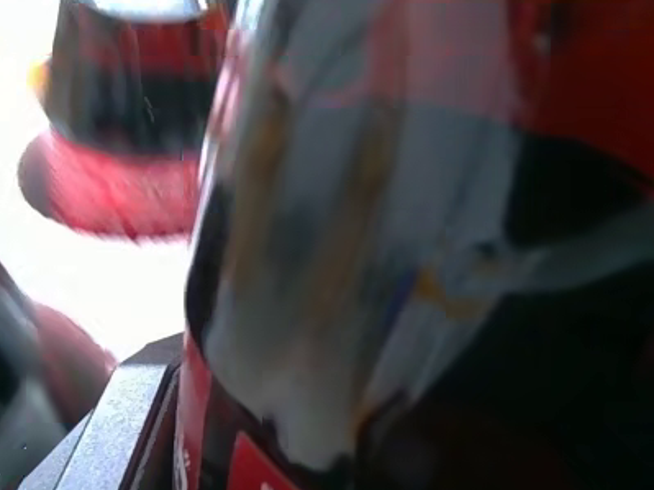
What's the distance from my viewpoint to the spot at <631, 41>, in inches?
Roughly 1.6 in from the viewpoint.
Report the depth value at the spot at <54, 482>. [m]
About 0.062 m from the camera.
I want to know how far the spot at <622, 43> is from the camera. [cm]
4.2 cm from the camera.
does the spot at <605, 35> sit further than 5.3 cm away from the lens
no
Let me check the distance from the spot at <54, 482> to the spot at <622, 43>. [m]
About 0.062 m apart.
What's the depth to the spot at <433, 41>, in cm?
Around 4.5 cm.
